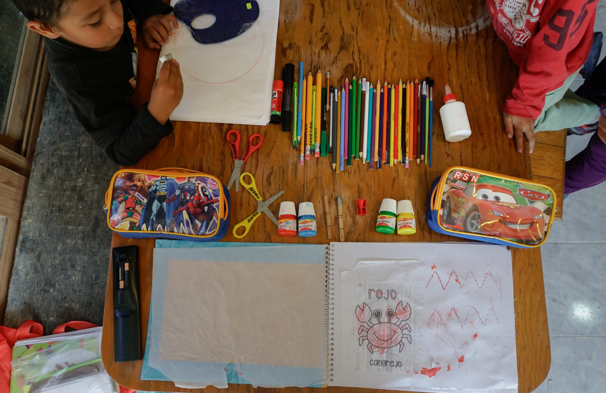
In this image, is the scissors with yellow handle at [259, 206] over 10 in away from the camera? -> Yes
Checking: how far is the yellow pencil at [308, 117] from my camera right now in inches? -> 32.4
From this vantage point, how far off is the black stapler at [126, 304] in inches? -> 29.3
